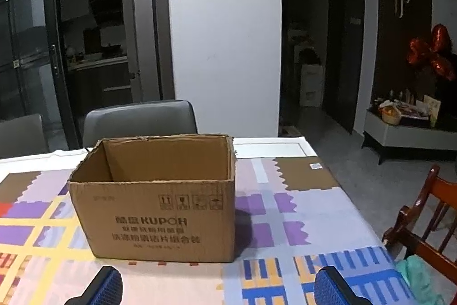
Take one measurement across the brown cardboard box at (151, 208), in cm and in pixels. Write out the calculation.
Physical span ≈ 20.6 cm
Edge pixels: (151, 137), (151, 260)
Span in the image = 260 - 137 = 123 px
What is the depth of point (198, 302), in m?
0.363
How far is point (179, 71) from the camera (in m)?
1.416
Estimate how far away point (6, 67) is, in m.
1.382
